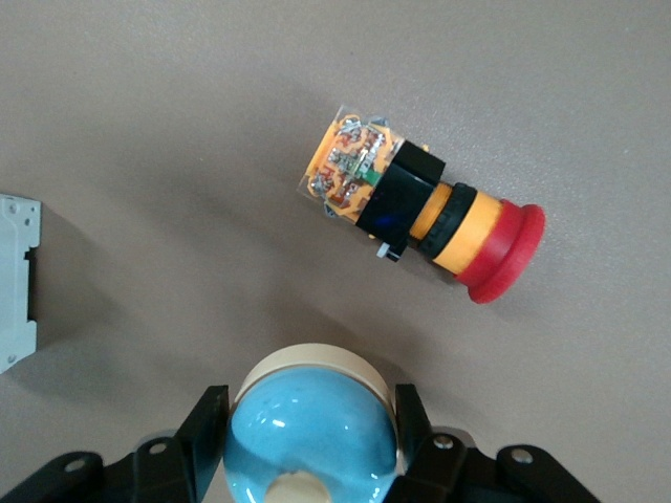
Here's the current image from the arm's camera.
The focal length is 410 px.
deeper object, the glossy blue domed bell at <310, 432> vs pixel <29, 464>: Pixel <29, 464>.
deeper object, pixel <654, 469> vs pixel <252, 452>: Pixel <654, 469>.
deeper object, pixel <499, 177> vs pixel <71, 297>: Pixel <71, 297>.
